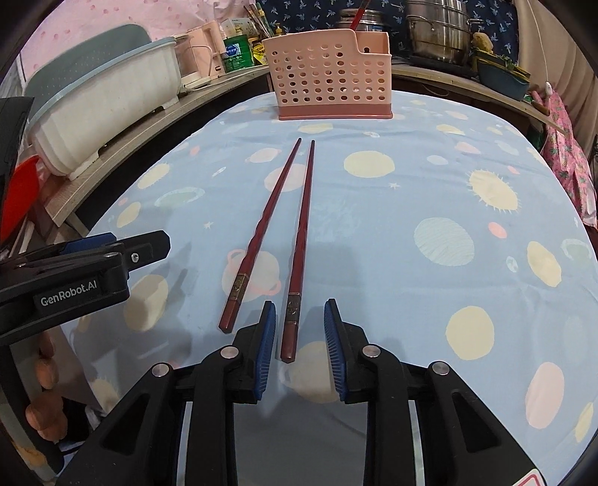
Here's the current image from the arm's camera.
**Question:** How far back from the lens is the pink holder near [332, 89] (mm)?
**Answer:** 281

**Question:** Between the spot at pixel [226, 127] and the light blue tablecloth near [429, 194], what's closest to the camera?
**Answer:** light blue tablecloth near [429, 194]

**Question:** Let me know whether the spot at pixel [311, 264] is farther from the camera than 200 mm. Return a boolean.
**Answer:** false

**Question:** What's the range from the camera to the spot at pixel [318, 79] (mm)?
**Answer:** 268

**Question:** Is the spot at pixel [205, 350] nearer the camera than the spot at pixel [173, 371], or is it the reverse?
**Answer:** spot at pixel [173, 371]

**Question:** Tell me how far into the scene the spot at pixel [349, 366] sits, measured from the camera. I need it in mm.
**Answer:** 72

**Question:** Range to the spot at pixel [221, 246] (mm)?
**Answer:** 176

